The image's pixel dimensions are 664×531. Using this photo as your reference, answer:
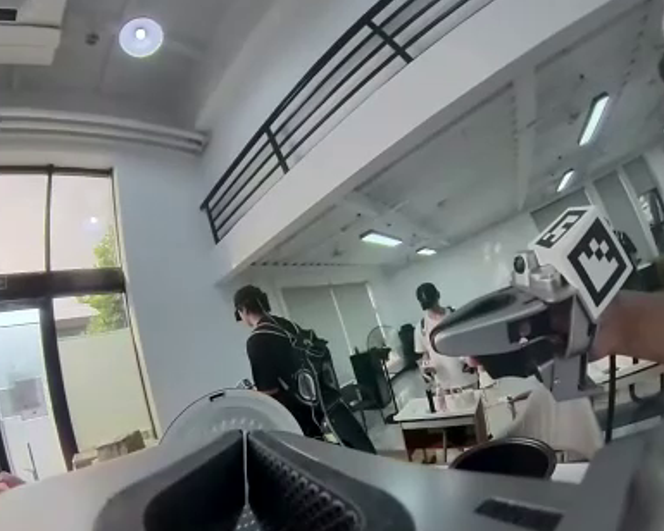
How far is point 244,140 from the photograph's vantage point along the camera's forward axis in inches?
128.70

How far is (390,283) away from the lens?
691.4cm

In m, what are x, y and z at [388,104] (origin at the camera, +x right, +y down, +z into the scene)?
(0.484, -1.214, 1.943)

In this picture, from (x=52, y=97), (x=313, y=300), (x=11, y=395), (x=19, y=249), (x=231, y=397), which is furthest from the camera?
(x=313, y=300)

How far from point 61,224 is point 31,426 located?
2.49 metres

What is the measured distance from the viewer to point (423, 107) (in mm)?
1809

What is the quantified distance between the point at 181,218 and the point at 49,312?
7.280ft

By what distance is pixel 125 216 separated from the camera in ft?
8.81

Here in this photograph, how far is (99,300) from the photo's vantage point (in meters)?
2.21

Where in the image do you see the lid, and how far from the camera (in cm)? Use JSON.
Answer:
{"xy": [211, 416], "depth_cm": 30.3}

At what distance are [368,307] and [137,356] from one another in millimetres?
5134

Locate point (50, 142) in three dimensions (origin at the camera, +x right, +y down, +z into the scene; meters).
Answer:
(-3.529, -1.918, 2.057)

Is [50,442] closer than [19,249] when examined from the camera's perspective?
Yes

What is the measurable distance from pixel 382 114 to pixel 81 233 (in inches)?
140.72

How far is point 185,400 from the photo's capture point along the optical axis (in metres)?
2.31

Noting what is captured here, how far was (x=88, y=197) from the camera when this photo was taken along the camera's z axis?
2.56m

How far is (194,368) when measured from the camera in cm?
257.5

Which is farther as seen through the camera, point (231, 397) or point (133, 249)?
point (133, 249)
